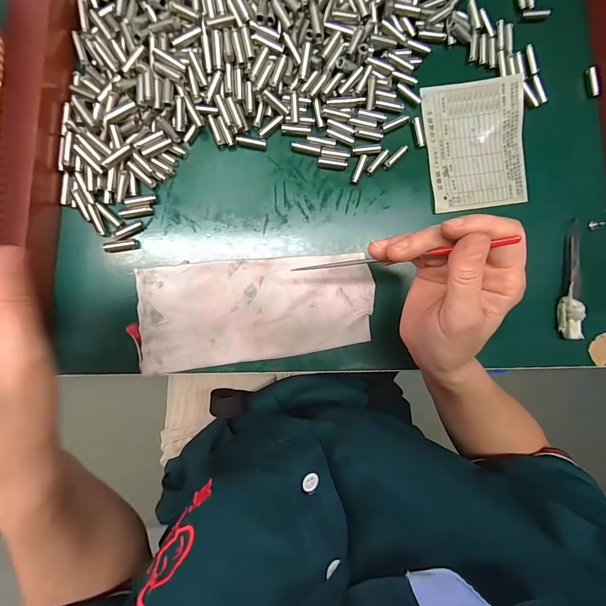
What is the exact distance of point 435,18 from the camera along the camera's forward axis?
286mm

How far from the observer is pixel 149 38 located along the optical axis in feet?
0.850

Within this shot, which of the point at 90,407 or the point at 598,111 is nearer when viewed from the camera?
the point at 598,111

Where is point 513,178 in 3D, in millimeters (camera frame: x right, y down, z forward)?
(192, -113, 312)

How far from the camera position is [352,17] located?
275 millimetres

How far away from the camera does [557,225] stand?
32.5 cm

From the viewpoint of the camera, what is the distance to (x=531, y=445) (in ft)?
1.032

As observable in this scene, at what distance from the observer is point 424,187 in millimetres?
306

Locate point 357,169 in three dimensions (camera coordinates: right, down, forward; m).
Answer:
(0.047, -0.115, 0.294)

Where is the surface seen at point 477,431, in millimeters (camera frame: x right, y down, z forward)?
(150, 110, 294)

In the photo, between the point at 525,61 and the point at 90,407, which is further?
the point at 90,407

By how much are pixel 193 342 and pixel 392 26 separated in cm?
31.4

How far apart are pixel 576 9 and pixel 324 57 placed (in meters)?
0.242

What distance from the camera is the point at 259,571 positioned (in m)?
0.165

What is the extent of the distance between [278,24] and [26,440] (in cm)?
32.5

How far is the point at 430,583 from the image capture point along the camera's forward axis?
138mm

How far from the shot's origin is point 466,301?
0.192 meters

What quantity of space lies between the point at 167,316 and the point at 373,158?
222 millimetres

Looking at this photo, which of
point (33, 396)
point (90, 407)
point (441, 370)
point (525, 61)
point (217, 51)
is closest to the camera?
point (33, 396)

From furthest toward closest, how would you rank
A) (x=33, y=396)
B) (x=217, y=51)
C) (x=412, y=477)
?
(x=217, y=51) → (x=412, y=477) → (x=33, y=396)

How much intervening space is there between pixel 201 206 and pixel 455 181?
224 mm

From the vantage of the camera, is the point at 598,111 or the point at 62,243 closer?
the point at 62,243

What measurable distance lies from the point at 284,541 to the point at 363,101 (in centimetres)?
31.9
